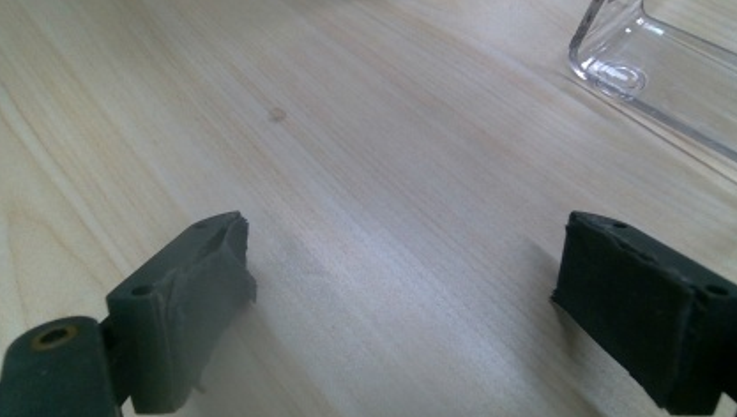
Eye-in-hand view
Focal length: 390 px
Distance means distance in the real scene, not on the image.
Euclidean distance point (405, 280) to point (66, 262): 94 millimetres
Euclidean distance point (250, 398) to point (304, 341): 17 millimetres
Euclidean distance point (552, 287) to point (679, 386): 40 millimetres
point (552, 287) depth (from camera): 101 millimetres
